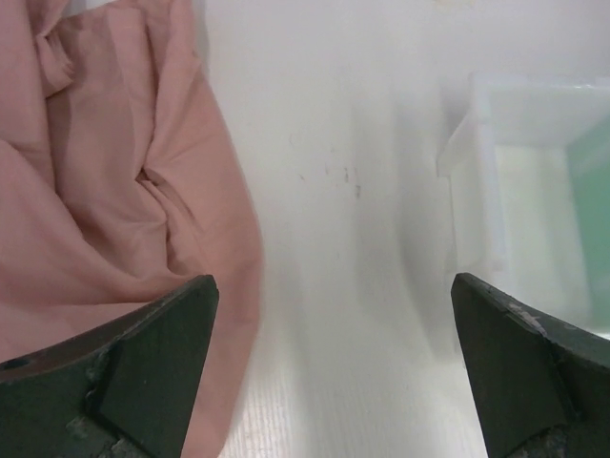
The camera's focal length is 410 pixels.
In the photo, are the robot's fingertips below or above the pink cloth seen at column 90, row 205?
below
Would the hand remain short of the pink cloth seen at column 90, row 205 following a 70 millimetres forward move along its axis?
yes
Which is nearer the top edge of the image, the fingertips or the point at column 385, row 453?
the fingertips
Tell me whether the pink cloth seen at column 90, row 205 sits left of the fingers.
yes
